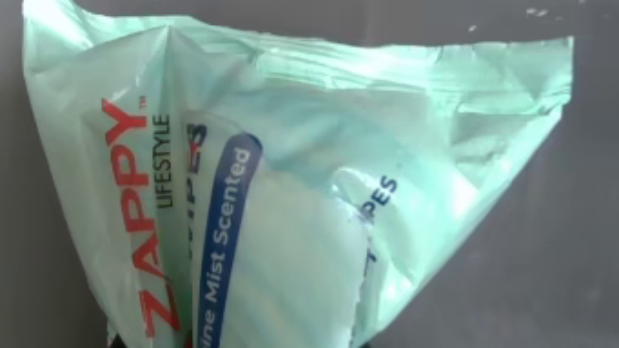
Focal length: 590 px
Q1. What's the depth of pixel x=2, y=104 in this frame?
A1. Around 11.3 cm.

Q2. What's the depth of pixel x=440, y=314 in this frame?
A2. Around 11.5 cm.

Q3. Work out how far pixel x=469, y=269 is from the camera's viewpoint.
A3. Around 11.6 cm.

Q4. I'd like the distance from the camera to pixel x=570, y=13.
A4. Around 12.6 cm.

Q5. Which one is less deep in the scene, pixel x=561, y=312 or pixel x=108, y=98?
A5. Pixel x=108, y=98.

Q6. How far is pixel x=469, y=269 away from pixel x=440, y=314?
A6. Around 1.0 cm.

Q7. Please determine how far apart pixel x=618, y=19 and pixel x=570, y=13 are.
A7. Around 0.9 cm.

